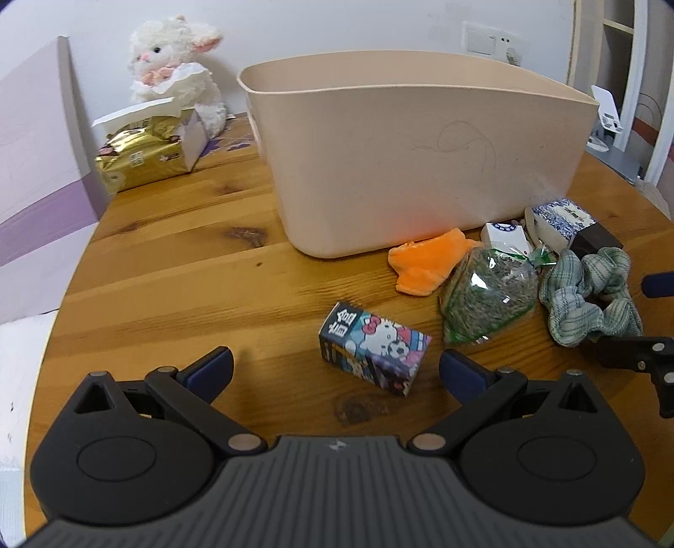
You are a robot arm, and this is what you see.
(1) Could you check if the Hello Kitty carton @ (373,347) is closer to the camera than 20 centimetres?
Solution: Yep
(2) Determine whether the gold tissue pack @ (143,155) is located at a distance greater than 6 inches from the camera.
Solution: Yep
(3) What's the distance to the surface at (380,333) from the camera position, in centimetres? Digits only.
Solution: 14.4
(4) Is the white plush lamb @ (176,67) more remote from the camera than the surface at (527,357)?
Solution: Yep
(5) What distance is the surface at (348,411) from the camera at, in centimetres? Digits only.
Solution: 14.1
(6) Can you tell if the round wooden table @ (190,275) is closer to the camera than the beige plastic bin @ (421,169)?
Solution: Nope
